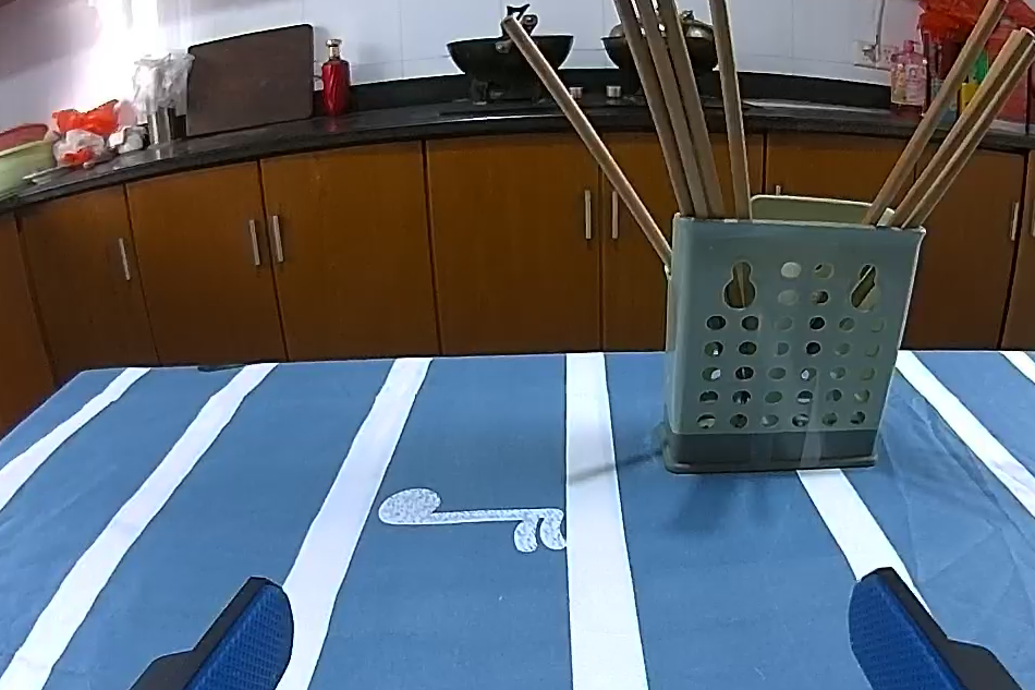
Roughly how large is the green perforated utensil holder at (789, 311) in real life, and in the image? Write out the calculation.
Real size ≈ 15.5 cm
Edge pixels: (783, 469), (800, 198)
Apparent size = sqrt((800 - 783)^2 + (469 - 198)^2) = 272 px
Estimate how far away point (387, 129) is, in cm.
132.6
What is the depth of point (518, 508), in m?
0.344
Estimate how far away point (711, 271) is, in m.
0.318
